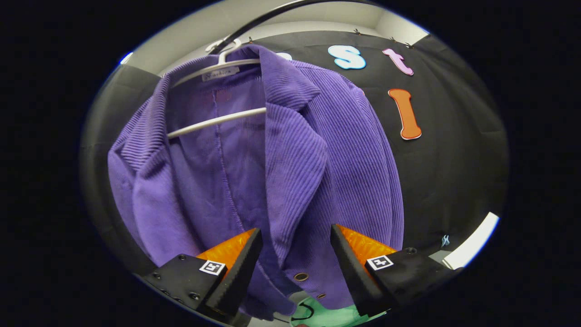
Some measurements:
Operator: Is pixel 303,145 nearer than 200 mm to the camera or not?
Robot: Yes
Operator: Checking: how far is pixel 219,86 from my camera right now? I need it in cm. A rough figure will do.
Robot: 16 cm
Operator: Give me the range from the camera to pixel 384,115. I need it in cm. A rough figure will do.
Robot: 57 cm
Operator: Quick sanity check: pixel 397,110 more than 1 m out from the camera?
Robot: No
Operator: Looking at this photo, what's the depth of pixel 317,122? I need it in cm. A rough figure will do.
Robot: 15 cm
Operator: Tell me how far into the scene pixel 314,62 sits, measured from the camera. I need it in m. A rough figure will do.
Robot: 0.58 m
